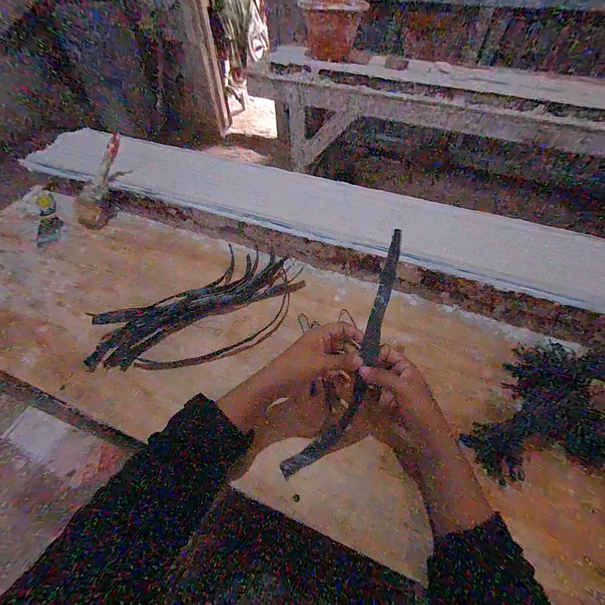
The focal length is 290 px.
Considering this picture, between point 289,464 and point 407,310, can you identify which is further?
point 407,310

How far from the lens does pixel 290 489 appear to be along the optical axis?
0.346 metres

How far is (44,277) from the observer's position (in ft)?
1.809

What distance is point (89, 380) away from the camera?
0.421 m

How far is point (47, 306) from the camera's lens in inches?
19.30

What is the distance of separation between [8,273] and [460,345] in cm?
81.7

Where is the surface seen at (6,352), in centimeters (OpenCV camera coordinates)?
(-41.3, 7.0, 40.8)

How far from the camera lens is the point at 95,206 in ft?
1.980

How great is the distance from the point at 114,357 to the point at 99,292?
16.4 cm

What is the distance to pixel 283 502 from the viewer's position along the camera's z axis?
339 millimetres

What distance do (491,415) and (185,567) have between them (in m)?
0.398

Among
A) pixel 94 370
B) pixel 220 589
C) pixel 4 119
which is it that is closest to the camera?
pixel 220 589

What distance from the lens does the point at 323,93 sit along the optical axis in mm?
1180

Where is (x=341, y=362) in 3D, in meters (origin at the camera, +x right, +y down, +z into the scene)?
(0.053, 0.080, 0.391)

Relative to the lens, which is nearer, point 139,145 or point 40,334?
point 40,334

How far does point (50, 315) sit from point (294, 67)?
1292 millimetres

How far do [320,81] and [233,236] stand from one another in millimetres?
954

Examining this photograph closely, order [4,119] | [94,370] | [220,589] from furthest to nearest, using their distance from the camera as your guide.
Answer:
[4,119], [94,370], [220,589]

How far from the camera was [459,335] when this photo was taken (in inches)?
18.60

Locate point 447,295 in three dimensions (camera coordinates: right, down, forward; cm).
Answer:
(24.5, -1.1, 49.5)

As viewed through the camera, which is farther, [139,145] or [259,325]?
[139,145]

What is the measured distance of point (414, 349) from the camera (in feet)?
1.494

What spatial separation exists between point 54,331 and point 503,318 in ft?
2.412
